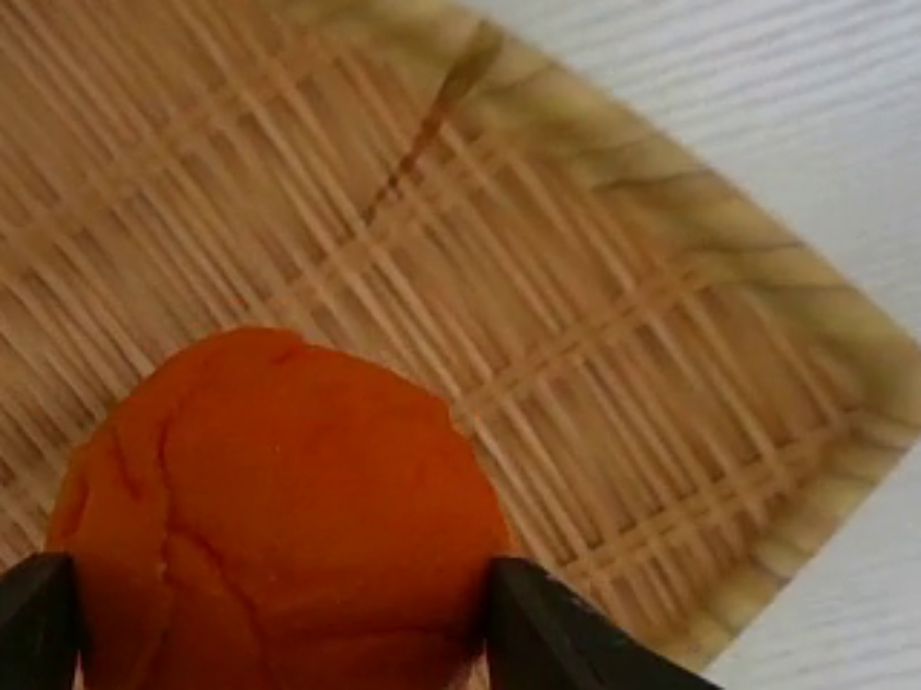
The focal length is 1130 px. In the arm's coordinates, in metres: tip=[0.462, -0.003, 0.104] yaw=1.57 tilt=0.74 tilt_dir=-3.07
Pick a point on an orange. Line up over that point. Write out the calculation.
Orange: pixel (280, 573)
Going straight down, the gripper lands at: (279, 583)
Offset right in the image: about 0.002 m
Offset up in the image: about 0.006 m
Image right, in the arm's axes = (cos(yaw), sin(yaw)) = (cos(1.57), sin(1.57)) = (0.001, 1.000)
Image up, in the arm's axes = (-sin(yaw), cos(yaw)) = (-1.000, 0.001)
Move = offset right * image right + offset up * image up = 0.002 * (0.001, 1.000) + 0.006 * (-1.000, 0.001) = (-0.006, 0.002) m
New position = tip + move = (0.462, -0.003) + (-0.006, 0.002) = (0.456, -0.001) m
Length of the move = sqrt((-0.006)^2 + 0.002^2) = 0.006 m
Lined up before the move (within 0.02 m)? 0.006 < 0.02, so yes
